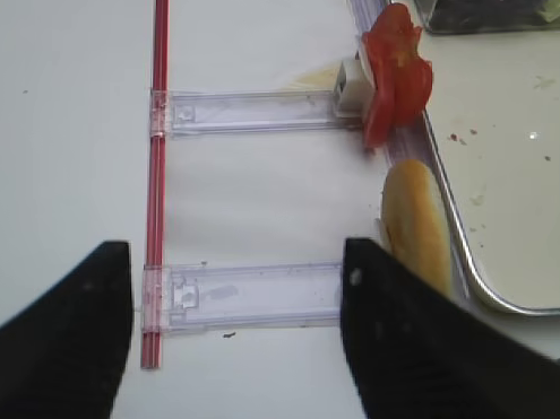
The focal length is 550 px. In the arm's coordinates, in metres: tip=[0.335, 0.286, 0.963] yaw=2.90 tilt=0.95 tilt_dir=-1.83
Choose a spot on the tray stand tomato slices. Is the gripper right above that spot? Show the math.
Tray stand tomato slices: at (394, 76)
Going straight down, the gripper lands at: (223, 418)
Offset right in the picture ≈ 0.109 m
Offset up in the picture ≈ 0.197 m
Picture right, in the arm's axes = (cos(yaw), sin(yaw)) = (cos(2.90), sin(2.90)) = (-0.971, 0.239)
Picture up, in the arm's axes = (-sin(yaw), cos(yaw)) = (-0.239, -0.971)
Move = offset right × picture right + offset up × picture up = 0.109 × (-0.971, 0.239) + 0.197 × (-0.239, -0.971) = (-0.153, -0.165) m
Target = tip + move = (0.335, 0.286) + (-0.153, -0.165) = (0.182, 0.121) m
Distance to move = √((-0.153)² + (-0.165)²) = 0.225 m
Lined up (within 0.02 m)? 0.225 ≥ 0.02, so no
